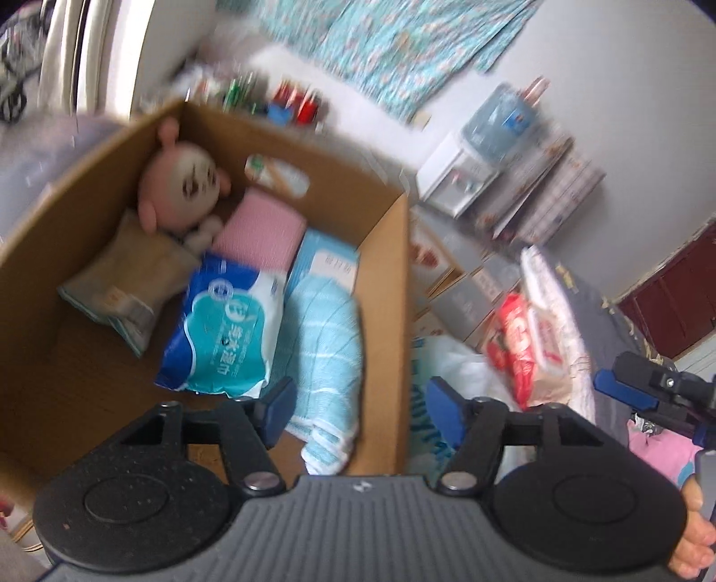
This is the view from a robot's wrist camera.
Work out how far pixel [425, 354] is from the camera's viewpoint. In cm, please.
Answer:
I'd estimate 28.3 centimetres.
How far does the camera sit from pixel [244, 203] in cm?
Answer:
Depth: 35.9 centimetres.
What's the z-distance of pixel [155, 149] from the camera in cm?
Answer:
Close to 28.3 centimetres.
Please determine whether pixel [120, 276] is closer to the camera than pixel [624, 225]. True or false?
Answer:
True
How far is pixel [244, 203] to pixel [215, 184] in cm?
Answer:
Estimated: 4.4 centimetres.
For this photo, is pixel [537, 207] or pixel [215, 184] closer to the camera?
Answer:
Pixel [215, 184], by the look of it.
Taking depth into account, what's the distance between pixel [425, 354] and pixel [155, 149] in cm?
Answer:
Best guess: 34.5 centimetres.
